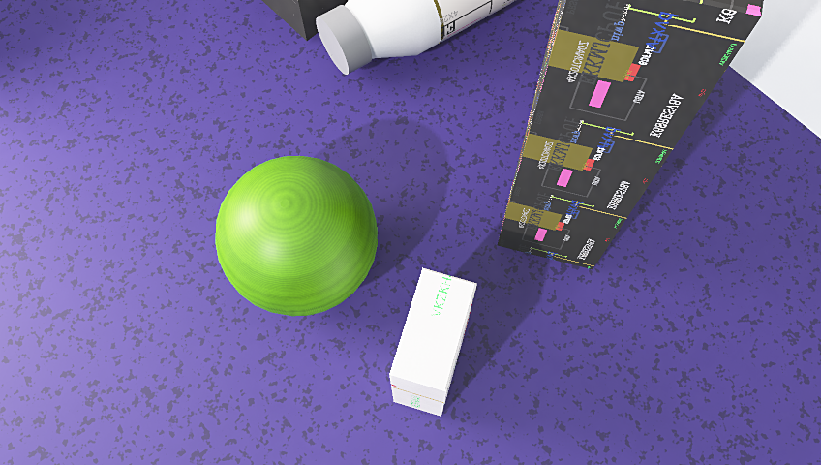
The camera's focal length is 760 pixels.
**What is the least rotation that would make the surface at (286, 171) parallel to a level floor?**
27°.

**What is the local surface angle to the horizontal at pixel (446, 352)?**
0°.

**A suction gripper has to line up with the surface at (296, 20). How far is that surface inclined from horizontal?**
90°.

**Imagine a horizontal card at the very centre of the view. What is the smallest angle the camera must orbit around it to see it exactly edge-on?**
68°.

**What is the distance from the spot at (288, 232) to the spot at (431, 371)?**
0.07m.

